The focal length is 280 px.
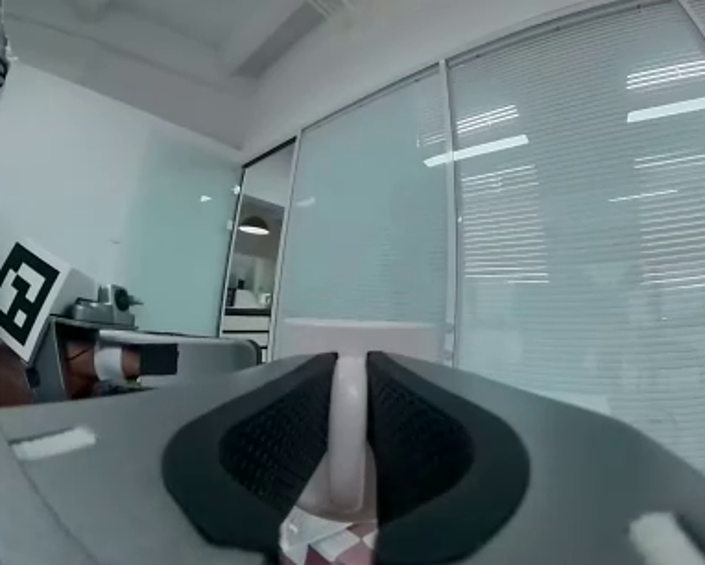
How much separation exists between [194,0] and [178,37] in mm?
550

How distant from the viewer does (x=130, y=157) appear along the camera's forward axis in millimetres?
1943

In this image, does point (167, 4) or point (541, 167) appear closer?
point (541, 167)

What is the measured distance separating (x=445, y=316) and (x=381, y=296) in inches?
13.44

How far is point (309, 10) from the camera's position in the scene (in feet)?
5.957

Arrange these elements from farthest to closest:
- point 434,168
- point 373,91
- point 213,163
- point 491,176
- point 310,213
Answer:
1. point 213,163
2. point 310,213
3. point 373,91
4. point 434,168
5. point 491,176

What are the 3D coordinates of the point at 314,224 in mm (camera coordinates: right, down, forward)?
(-242, -363, 1726)

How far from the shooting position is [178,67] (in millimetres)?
2101

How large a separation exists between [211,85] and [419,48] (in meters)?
2.426

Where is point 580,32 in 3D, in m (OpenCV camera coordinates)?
(1.007, -1.023, 0.677)

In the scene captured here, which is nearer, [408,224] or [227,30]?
[408,224]

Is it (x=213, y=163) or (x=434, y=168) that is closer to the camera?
(x=434, y=168)

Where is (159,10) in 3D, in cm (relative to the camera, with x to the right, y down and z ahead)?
(-199.9, -256.9, 160.9)

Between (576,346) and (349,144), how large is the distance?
1539 millimetres

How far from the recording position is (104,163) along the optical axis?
179.9cm

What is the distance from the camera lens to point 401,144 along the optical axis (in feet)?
4.277

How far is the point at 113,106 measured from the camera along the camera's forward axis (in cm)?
173.6

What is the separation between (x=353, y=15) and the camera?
1.659 m

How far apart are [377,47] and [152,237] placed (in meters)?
2.442

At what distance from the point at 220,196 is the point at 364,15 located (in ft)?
7.055

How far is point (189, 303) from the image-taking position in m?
2.491

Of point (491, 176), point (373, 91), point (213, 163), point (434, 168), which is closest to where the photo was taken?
point (491, 176)

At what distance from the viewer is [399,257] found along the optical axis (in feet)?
4.170
